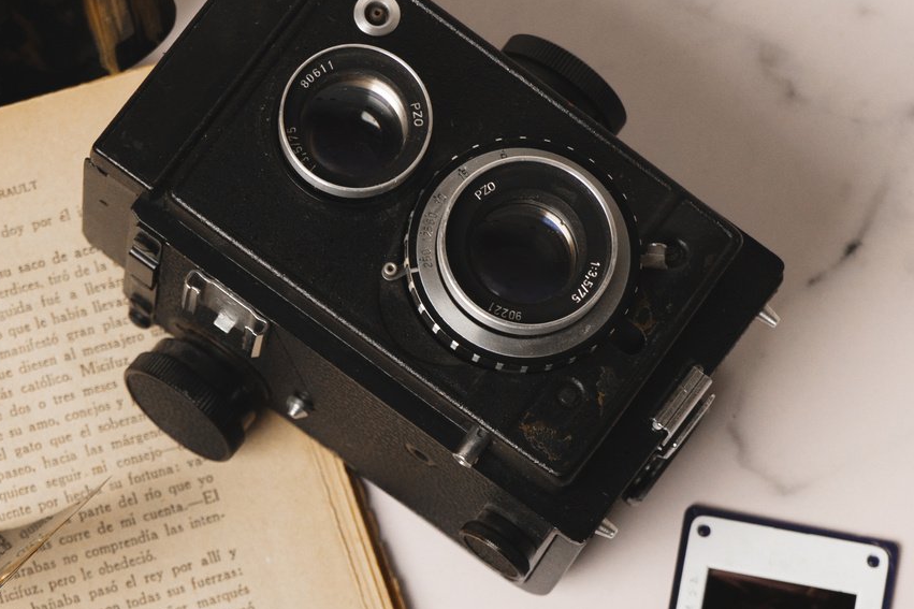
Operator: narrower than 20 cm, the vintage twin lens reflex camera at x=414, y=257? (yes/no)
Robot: yes
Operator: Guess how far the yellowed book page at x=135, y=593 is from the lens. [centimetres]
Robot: 48.3 cm
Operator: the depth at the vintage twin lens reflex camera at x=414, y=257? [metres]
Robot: 0.419 m
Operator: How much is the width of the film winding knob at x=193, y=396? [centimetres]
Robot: 2.8 cm
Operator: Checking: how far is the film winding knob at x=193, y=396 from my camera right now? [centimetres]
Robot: 44.7 cm
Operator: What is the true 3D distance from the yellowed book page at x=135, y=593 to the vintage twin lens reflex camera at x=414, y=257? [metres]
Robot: 0.114 m
